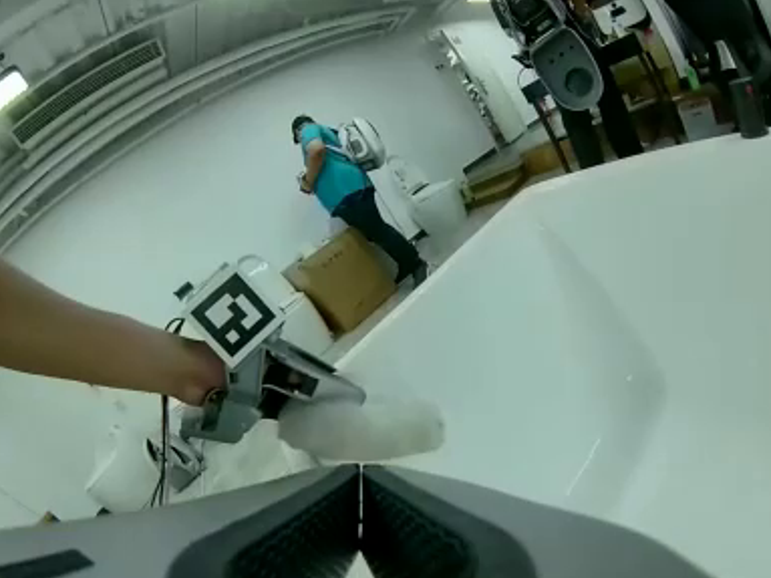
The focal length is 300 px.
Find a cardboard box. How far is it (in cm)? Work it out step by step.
Position in the image: (341, 278)
Edges: (313, 303), (378, 260)
Span in the image = √((378 − 313)² + (303 − 260)²) = 78 px
True span ≈ 59.4 cm
Depth = focal length × true span ÷ span in the image = 300 × 59.4 ÷ 78 = 228.5 cm
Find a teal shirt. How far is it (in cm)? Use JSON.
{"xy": [341, 178], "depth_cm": 195.5}
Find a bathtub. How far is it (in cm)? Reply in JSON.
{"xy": [592, 397], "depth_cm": 52.3}
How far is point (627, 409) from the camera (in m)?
0.492
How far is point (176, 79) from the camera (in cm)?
181.0
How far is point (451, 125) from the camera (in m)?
3.483
